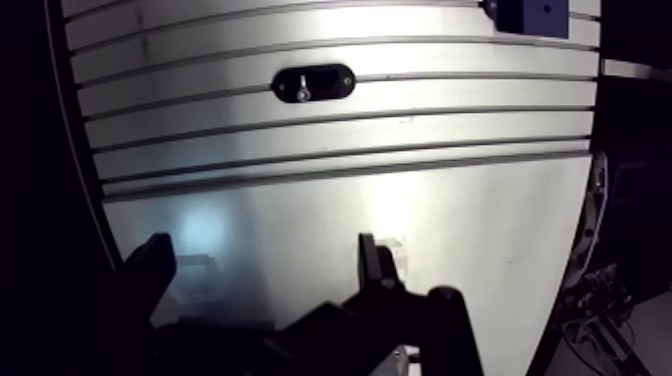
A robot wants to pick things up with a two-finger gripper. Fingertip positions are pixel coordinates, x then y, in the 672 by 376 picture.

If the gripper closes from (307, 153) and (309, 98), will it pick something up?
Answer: No

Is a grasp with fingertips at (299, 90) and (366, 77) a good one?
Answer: No

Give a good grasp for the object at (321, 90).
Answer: [[306, 60], [306, 117]]

